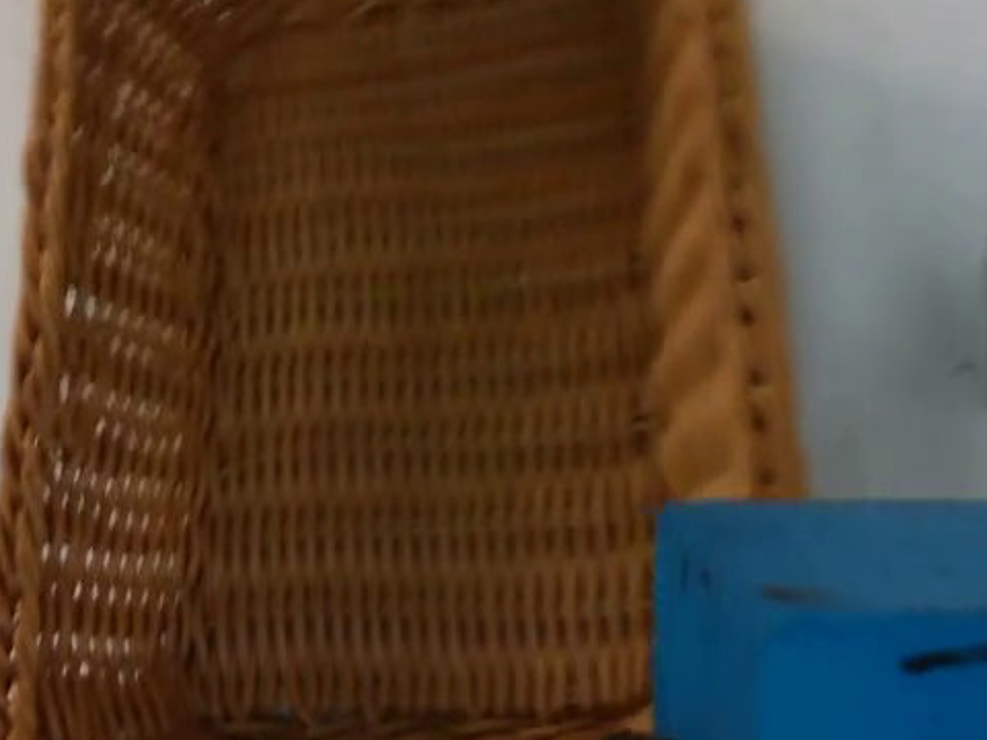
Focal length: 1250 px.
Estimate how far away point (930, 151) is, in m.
0.363
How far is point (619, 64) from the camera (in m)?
0.379
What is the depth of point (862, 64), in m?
0.375
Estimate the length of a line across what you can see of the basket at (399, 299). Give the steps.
Actual size ≈ 19.3 cm
Edge pixels: (7, 411), (790, 411)
Size in the image = 790 − 7 = 783 px
